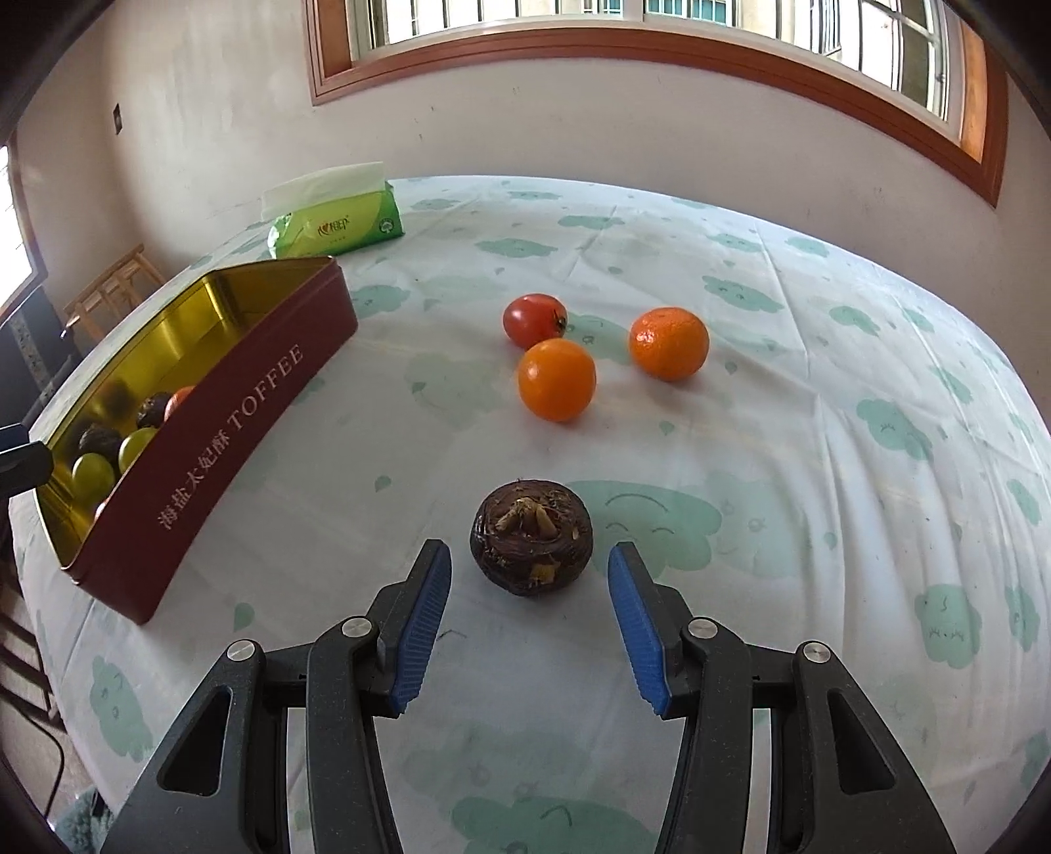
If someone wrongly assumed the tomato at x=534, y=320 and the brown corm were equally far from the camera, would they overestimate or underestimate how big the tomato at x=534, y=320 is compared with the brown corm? Underestimate.
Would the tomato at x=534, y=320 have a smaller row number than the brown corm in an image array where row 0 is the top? Yes.
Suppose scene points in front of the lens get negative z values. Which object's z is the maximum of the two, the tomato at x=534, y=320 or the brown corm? The brown corm.
